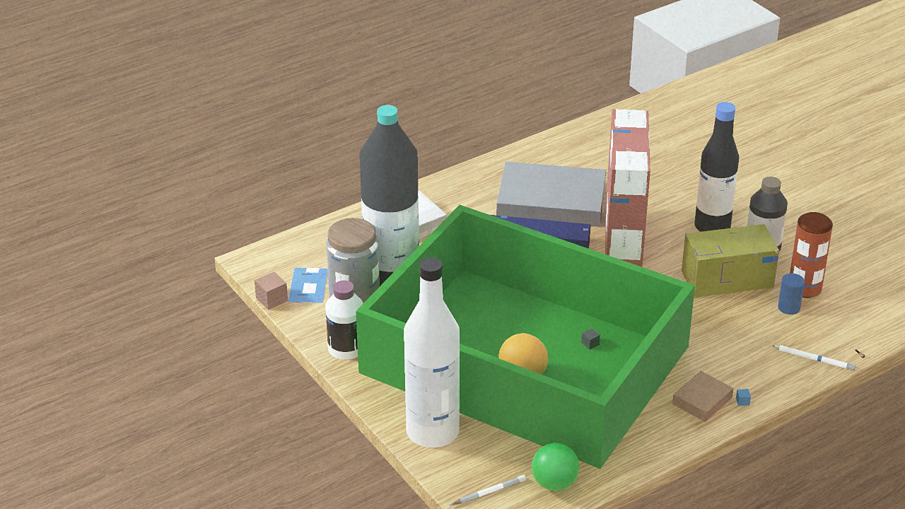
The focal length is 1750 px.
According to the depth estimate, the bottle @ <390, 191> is 2.6 m from the camera.
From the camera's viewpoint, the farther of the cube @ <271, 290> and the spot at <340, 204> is the spot at <340, 204>.
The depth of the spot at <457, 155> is 4.3 m.
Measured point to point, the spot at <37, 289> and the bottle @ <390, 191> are 1.5 m apart.
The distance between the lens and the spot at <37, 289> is 3.9 m.
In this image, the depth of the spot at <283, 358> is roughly 3.7 m.
